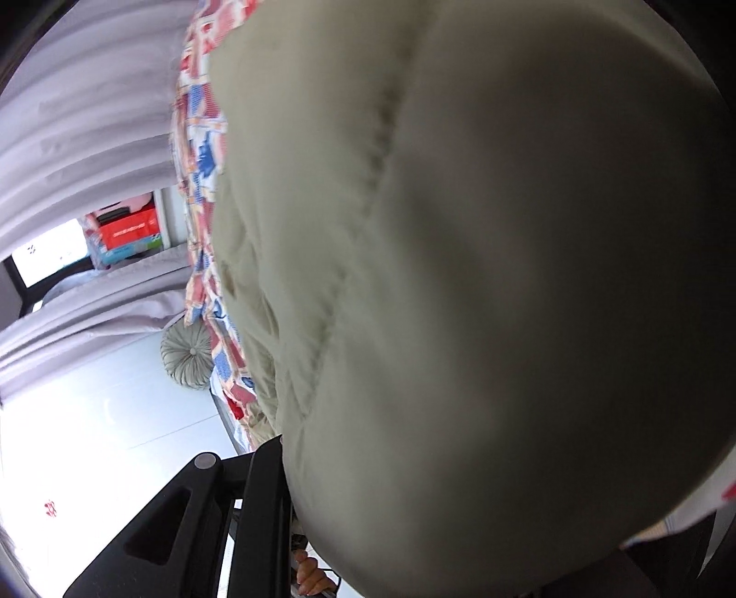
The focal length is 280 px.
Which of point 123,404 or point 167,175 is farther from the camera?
point 123,404

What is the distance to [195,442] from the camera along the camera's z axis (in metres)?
1.062

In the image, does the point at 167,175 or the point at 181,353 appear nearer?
the point at 167,175

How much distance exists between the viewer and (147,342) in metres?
1.169

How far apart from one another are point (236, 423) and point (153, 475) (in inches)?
23.30

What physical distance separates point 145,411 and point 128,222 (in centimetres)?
92.8

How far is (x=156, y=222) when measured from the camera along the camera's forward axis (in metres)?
1.096

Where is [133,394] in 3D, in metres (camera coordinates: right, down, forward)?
(-1.128, 0.392, 1.035)

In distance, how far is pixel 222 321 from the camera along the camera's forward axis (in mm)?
919

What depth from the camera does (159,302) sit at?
3.670ft

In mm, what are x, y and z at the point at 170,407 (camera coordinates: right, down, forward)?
(-913, 438, 1088)

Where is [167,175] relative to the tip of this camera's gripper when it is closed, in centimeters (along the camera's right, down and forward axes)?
(-75.6, -58.5, 68.6)

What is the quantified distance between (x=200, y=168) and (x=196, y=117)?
0.147m

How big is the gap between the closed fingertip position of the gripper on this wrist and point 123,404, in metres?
1.515

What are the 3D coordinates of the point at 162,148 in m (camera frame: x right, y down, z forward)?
(-0.730, -0.616, 0.719)

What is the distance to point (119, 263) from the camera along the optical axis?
3.868 feet

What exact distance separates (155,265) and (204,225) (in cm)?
65.3

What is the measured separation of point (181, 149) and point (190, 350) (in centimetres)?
90.7

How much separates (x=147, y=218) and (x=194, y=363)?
0.768 m

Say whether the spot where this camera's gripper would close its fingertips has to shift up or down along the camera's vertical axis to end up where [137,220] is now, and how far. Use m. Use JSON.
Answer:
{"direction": "up", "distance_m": 0.508}

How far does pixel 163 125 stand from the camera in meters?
0.652

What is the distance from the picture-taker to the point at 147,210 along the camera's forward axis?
102.8 cm

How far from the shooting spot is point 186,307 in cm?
106.3
